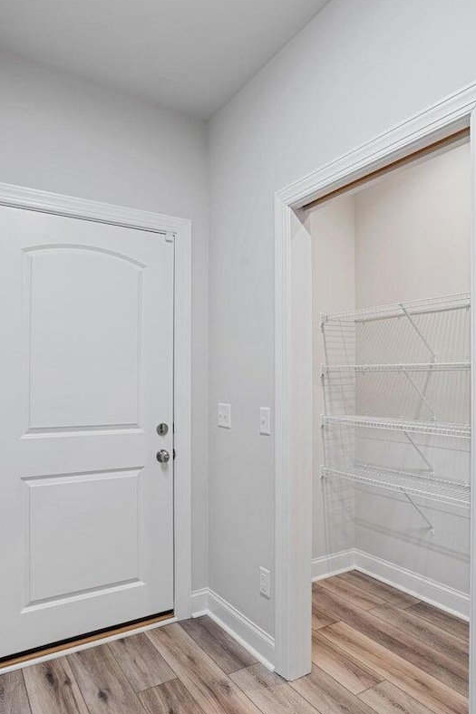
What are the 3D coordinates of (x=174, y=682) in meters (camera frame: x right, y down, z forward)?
(-0.26, 1.34, 1.93)

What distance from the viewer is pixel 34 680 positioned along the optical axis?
1.94 m

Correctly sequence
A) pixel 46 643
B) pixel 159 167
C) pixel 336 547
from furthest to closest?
1. pixel 336 547
2. pixel 159 167
3. pixel 46 643

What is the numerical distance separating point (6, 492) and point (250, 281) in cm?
143

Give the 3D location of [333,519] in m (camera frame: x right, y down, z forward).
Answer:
(0.61, 1.05, 3.09)

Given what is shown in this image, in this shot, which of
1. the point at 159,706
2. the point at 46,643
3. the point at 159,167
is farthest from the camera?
the point at 159,167

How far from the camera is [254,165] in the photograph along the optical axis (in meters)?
2.30

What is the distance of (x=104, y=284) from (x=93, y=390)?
506mm

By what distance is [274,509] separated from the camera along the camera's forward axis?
2.08m

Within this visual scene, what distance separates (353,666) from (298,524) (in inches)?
27.3

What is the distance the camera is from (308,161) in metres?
1.96

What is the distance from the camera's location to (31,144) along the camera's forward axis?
7.18 feet

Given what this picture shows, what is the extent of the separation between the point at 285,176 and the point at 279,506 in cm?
139

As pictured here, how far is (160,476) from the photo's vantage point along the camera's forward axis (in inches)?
96.7

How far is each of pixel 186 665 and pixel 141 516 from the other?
2.28ft

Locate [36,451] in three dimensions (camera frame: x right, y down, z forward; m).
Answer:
(-0.90, 0.42, 2.15)

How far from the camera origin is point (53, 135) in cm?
224

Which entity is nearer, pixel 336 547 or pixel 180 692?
pixel 180 692

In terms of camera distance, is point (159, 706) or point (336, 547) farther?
point (336, 547)

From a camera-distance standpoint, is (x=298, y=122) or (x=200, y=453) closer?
(x=298, y=122)

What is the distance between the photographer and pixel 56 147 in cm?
225

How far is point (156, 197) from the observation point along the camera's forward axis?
2.51 meters

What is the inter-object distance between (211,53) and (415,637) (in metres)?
2.83
